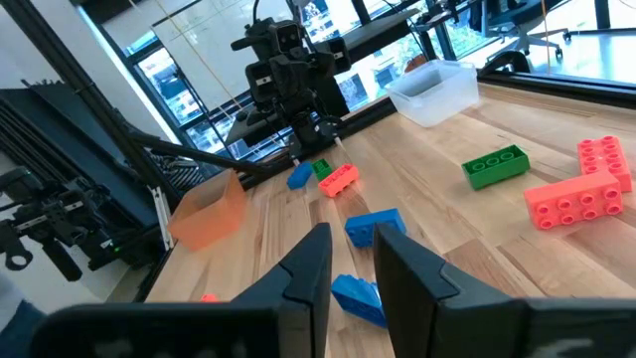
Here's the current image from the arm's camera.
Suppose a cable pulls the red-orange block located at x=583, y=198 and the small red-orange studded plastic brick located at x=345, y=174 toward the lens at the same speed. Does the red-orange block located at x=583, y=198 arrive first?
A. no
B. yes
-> B
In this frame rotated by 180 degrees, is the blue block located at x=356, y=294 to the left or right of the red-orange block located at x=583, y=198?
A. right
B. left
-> A
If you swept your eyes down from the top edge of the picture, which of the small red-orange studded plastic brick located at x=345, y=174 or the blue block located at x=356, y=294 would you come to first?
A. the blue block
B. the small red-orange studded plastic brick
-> B
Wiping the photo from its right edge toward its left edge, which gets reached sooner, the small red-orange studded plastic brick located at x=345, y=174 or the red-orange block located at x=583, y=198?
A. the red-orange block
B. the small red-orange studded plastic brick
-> A
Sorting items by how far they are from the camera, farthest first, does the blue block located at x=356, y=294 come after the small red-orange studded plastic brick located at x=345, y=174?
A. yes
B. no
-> A
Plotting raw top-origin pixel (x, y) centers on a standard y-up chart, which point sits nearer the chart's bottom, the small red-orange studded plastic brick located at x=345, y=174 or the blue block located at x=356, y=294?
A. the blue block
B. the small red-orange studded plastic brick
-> B
